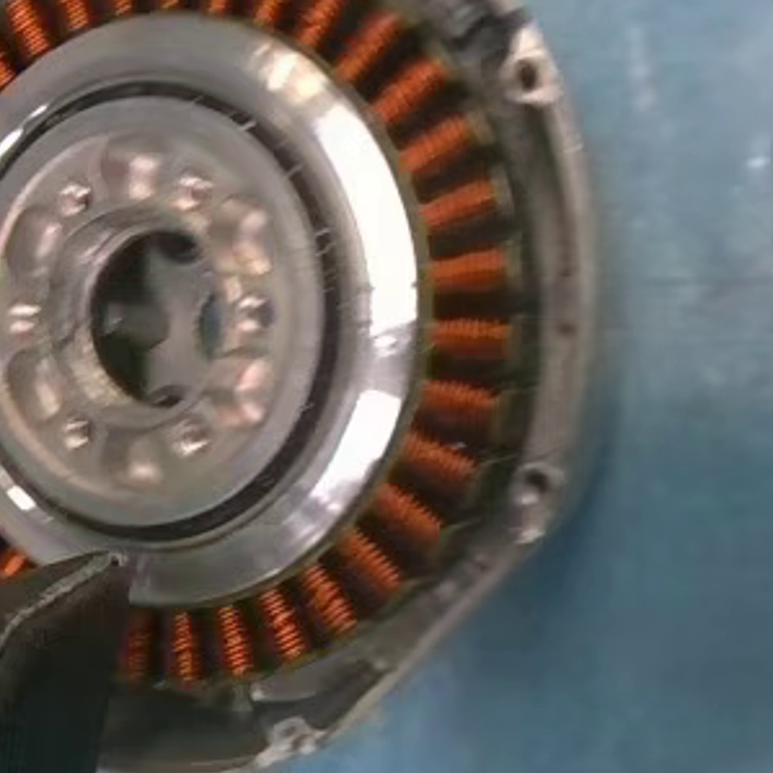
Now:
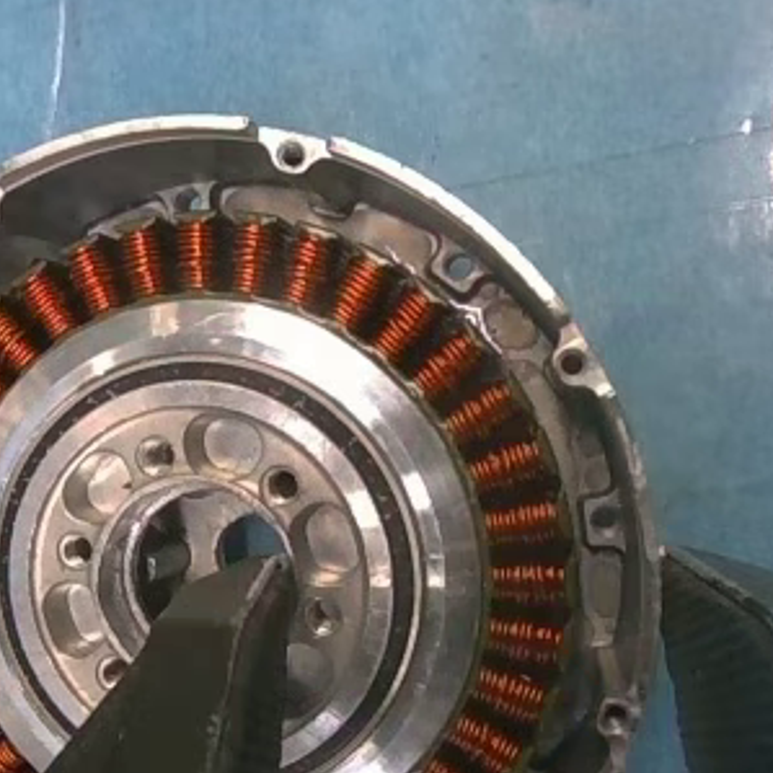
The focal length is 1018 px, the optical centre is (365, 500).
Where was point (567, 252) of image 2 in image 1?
[639, 4]
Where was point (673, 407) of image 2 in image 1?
[735, 182]
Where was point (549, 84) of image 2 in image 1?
out of view
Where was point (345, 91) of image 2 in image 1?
out of view
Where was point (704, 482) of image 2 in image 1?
[758, 266]
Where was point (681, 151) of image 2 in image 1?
out of view
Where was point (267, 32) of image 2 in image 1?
out of view
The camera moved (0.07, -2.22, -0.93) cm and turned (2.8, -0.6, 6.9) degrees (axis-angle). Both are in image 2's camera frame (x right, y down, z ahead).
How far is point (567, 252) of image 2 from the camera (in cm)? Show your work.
In image 1: (639, 4)
Lens distortion: too large to triangulate
Estimated depth: about 12.0 cm
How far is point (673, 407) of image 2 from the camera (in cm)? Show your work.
In image 1: (735, 182)
Lens distortion: small
With the camera's turn undone = (735, 182) rotated by (-2.8, 0.6, -6.9) degrees = (704, 193)
Parallax in y = 193 - 407 = -214 px
Pixels from centre = 193 - 500 = -307 px
Depth = (focal length * move down - pixels from centre * move ahead) / parallax = (1018 * (-2.22) - (-307) * (-0.93)) / (-214) = (-2259.96 - 285.51) / (-214) = -2545.47 / (-214) = 11.9 cm
